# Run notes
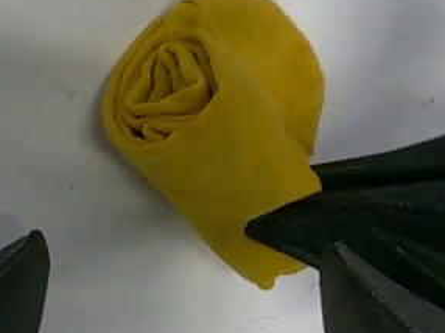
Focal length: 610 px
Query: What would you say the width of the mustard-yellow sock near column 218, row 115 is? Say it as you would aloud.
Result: seven centimetres
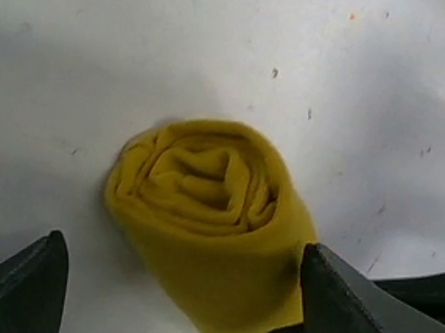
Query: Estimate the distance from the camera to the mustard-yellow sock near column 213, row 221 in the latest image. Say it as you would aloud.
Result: sixteen centimetres
